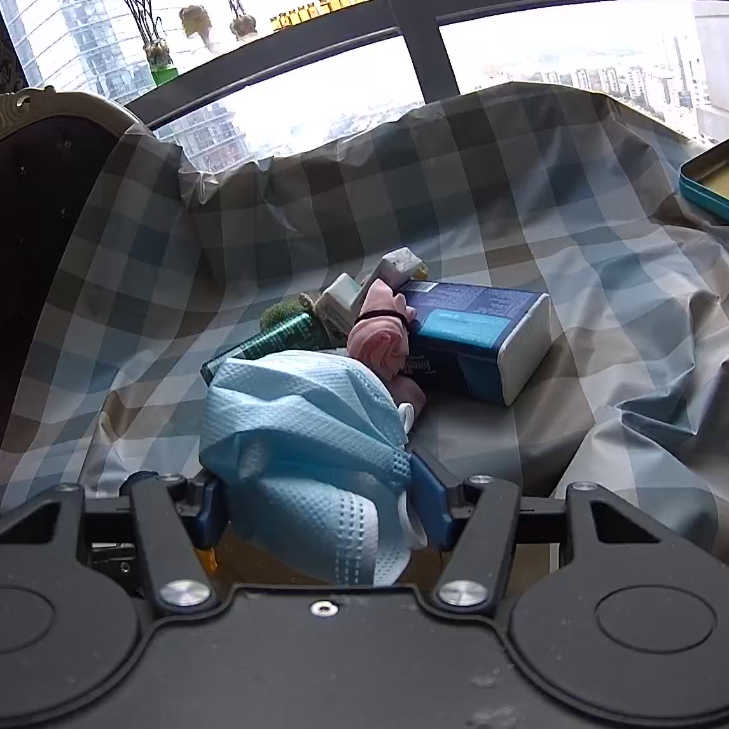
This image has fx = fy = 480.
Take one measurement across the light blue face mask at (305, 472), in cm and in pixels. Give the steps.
Real size ≈ 4.7 cm
Edge pixels: (227, 486), (406, 455)
Size in pixels = √((406 − 227)² + (486 − 455)²) = 182 px
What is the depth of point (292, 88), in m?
0.925
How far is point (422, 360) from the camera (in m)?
0.405
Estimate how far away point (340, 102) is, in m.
0.913
